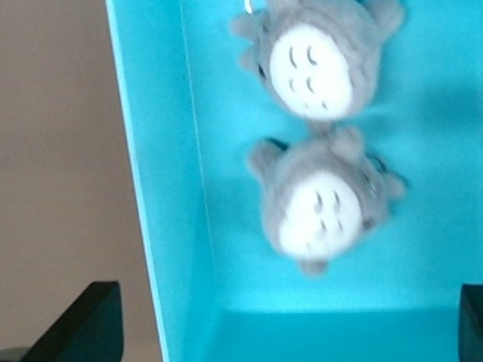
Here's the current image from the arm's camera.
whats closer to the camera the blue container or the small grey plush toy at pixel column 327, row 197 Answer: The small grey plush toy is in front.
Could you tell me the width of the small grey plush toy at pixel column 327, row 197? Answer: Maybe 9.0 cm.
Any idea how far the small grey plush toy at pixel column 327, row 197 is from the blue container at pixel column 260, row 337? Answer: ~15.6 cm
